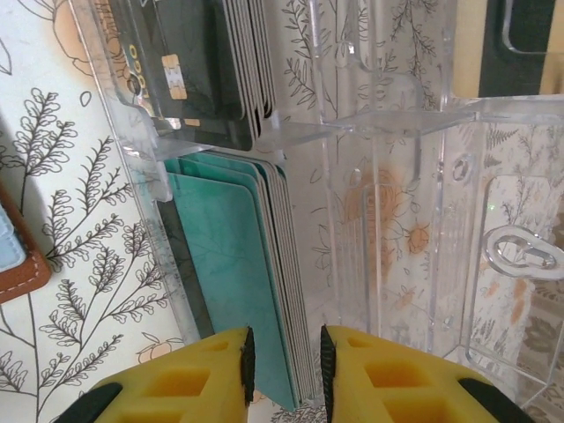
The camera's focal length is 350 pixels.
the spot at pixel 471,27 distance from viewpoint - 3 in
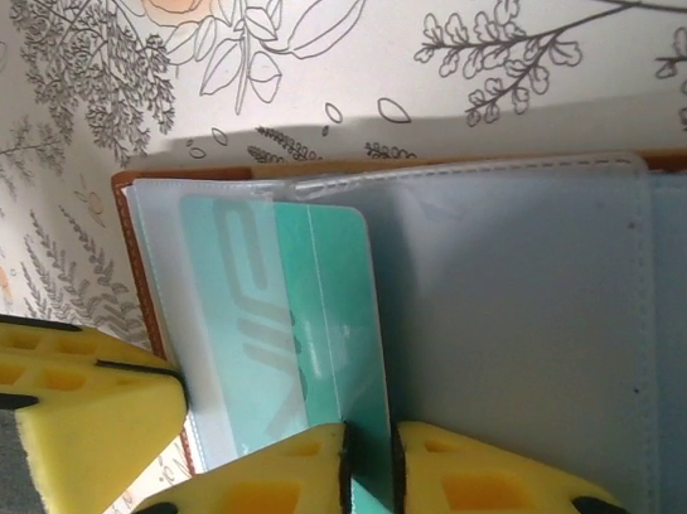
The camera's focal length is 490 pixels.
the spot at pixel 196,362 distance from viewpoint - 5 in
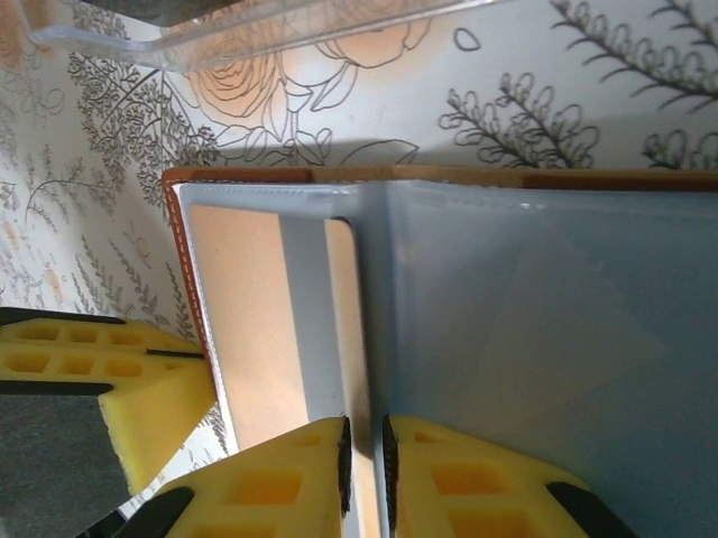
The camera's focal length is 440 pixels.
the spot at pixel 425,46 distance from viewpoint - 3 in
